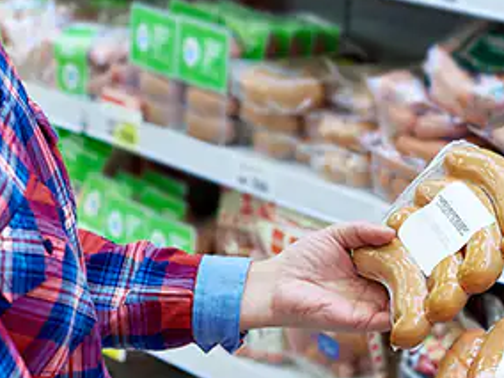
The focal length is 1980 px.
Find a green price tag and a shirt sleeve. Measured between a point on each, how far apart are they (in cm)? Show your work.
Green price tag: at (203, 55), depth ≈ 263.5 cm
Shirt sleeve: at (219, 302), depth ≈ 178.5 cm
Gap in the image plane ≈ 34.2 cm
Depth gap = 263.5 − 178.5 = 85.0 cm
Straight-line distance = √(gap in the image plane² + depth gap²) = √(34.2² + 85.0²) = 91.6 cm
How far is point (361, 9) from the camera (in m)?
3.023
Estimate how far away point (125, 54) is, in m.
2.788
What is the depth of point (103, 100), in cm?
278.7
